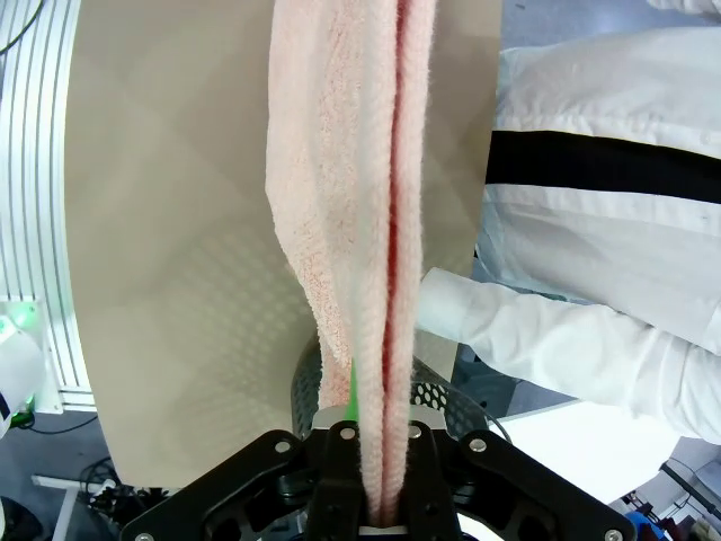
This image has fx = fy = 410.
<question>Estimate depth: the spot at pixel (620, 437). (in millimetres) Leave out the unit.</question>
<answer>1010</answer>
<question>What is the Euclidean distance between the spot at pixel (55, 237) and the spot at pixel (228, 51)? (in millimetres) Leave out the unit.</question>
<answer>426</answer>
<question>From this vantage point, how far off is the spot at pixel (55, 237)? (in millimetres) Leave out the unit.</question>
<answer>548</answer>
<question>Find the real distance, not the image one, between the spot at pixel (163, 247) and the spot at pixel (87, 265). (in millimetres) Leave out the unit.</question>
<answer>116</answer>
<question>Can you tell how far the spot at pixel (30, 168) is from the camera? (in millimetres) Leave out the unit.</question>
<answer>499</answer>
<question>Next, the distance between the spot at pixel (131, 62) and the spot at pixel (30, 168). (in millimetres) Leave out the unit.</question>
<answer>294</answer>
